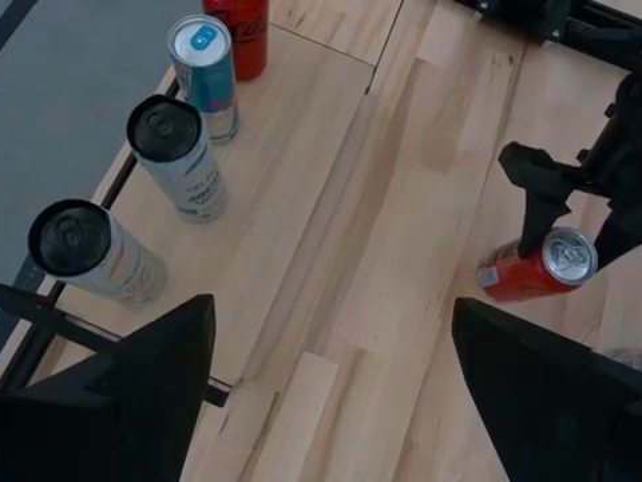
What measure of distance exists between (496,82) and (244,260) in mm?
432

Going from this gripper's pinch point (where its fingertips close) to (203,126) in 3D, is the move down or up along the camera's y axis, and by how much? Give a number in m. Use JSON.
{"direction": "up", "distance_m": 0.105}

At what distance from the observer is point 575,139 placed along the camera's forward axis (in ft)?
1.955

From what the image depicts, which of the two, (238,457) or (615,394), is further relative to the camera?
(238,457)

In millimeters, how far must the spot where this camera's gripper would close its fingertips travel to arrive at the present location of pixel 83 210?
249

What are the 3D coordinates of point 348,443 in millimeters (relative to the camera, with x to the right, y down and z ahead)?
(28, 214, 455)

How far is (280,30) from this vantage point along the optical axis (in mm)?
533

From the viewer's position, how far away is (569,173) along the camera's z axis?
35.6 cm

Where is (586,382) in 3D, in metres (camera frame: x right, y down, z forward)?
(0.041, 0.022, 0.068)

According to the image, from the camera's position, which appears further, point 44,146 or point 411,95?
point 44,146

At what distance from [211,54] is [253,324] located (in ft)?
0.829

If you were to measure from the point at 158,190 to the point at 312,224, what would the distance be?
0.580ft

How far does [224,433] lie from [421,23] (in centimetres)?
59.0

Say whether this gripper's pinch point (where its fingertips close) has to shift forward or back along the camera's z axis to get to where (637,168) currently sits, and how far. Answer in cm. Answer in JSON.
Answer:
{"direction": "forward", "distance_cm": 22.3}

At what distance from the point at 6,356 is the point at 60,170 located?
107.9 cm

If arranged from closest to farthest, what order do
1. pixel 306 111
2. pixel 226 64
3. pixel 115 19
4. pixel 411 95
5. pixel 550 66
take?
pixel 226 64
pixel 306 111
pixel 411 95
pixel 550 66
pixel 115 19

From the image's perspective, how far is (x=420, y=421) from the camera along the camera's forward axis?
471mm

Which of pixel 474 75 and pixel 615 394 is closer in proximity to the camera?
pixel 615 394

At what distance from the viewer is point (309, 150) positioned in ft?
1.616

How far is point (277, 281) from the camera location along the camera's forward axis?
1.469 ft

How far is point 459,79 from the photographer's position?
0.600m

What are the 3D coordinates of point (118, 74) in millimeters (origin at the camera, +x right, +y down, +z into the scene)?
(-685, -562, 1435)

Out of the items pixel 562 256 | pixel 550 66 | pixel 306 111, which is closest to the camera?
pixel 562 256

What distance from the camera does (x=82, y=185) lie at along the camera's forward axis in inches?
51.78

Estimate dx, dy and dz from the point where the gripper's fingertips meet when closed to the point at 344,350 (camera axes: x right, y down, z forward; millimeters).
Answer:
(19, 101, 371)

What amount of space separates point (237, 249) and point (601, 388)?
0.407 metres

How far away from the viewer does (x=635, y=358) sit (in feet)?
1.539
